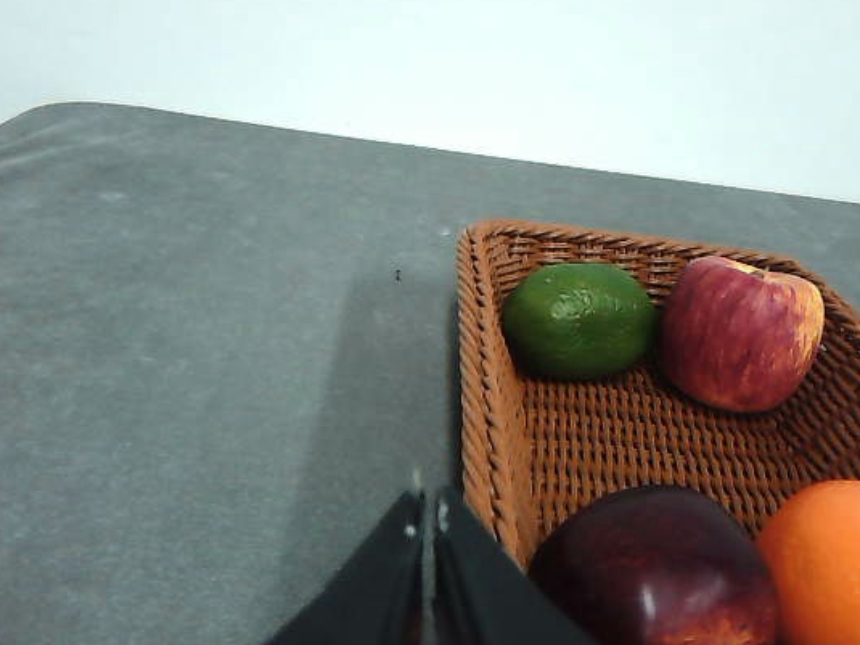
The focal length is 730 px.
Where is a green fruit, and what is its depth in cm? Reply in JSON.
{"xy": [582, 317], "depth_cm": 34.2}
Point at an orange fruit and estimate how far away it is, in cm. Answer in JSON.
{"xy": [852, 591], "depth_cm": 20.6}
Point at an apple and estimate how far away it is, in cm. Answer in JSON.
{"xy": [738, 333], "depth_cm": 32.9}
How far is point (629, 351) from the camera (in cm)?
35.5
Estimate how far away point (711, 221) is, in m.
0.65
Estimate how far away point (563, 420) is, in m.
0.34
